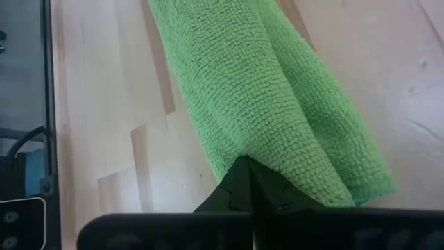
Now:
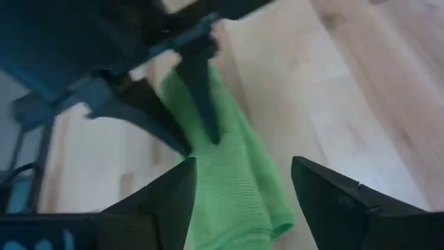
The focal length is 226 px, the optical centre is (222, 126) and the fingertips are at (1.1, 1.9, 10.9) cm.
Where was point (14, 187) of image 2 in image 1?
[27, 154]
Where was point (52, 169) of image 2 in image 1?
[60, 130]
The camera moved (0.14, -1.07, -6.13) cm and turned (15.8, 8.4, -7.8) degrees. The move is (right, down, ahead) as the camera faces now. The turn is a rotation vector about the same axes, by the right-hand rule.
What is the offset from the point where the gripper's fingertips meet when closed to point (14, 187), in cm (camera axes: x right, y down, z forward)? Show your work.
Match in image 1: (27, 154)
Lens distortion: small
Corrected for the turn = (27, 154) rotated by (-15.8, -8.4, 7.8) degrees = (-64, 195)
Parallax in x = -64 - 14 = -78 px
Pixels from centre = -64 - 222 = -286 px
Depth = (focal length · move right - pixels from centre · move ahead) / parallax = (226 · 0.14 - (-286) · (-6.13)) / (-78) = (31.64 - 1753.18) / (-78) = -1721.54 / (-78) = 22.1 cm
Right of the camera ≈ -20.6 cm
Down from the camera ≈ 6.0 cm
Offset = (right, down, depth) - fingertips = (-20.6, 6.0, 22.1) - (1.1, 1.9, 10.9) = (-21.7, 4.1, 11.2) cm
Would the fingertips close on that exact spot? no
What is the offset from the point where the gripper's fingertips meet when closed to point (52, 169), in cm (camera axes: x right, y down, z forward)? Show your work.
Match in image 1: (60, 130)
Lens distortion: small
Corrected for the turn = (60, 130) rotated by (-15.8, -8.4, 7.8) degrees = (-7, 170)
Parallax in x = -7 - 52 = -59 px
Pixels from centre = -7 - 222 = -229 px
Depth = (focal length · move right - pixels from centre · move ahead) / parallax = (226 · 0.14 - (-229) · (-6.13)) / (-59) = (31.64 - 1403.77) / (-59) = -1372.13 / (-59) = 23.3 cm
Right of the camera ≈ -17.8 cm
Down from the camera ≈ 4.5 cm
Offset = (right, down, depth) - fingertips = (-17.8, 4.5, 23.3) - (1.1, 1.9, 10.9) = (-18.9, 2.6, 12.4) cm
Would the fingertips close on that exact spot? no
